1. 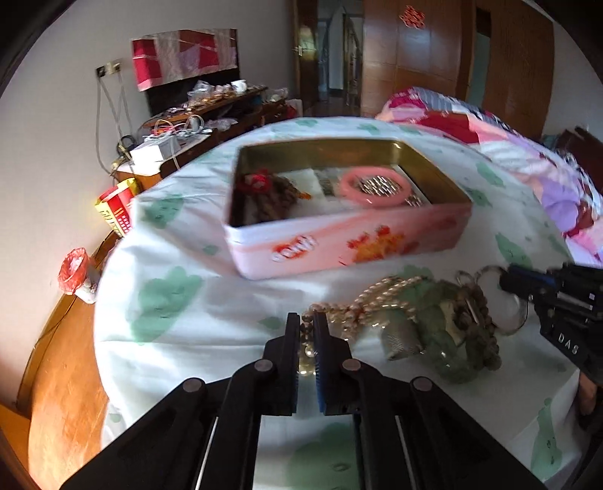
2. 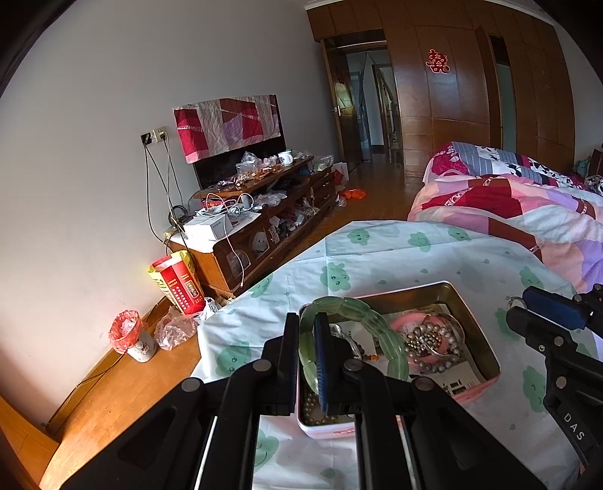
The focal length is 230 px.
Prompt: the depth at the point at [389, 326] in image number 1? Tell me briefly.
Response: About 119 mm.

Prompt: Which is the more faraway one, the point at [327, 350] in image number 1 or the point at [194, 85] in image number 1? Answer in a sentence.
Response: The point at [194, 85] in image number 1, it's more distant.

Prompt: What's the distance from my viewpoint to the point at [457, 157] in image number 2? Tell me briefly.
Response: Somewhere near 1022 mm.

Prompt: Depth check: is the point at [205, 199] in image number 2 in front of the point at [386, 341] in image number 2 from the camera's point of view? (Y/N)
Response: N

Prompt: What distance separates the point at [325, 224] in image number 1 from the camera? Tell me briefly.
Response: About 140 mm.

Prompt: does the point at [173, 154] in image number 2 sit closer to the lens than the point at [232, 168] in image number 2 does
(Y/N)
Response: Y

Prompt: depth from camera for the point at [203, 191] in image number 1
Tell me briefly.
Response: Around 237 mm.

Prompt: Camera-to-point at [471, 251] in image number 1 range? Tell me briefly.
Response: 179 mm.

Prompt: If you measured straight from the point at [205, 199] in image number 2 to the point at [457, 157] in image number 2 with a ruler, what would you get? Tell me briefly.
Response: roughly 1546 mm

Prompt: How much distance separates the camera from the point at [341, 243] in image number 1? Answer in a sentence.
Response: It's about 154 mm away.

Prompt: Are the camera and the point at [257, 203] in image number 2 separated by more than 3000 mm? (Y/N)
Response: N

